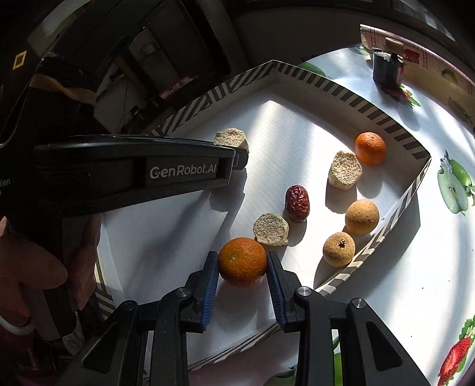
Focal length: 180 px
Operator: If I put my fingers on the left side of the tan round fruit at pixel (362, 217), from the camera's view, are they between the tan round fruit at pixel (362, 217) and the orange at pixel (241, 260)?
Robot: yes
Operator: To slide the orange at pixel (241, 260) away from the tan round fruit at pixel (362, 217), which way do I push it, left or right, from the camera's view?
Robot: left
Operator: Which side border of the image, left or right, has less space between it and the beige chunk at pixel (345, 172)?
Robot: right
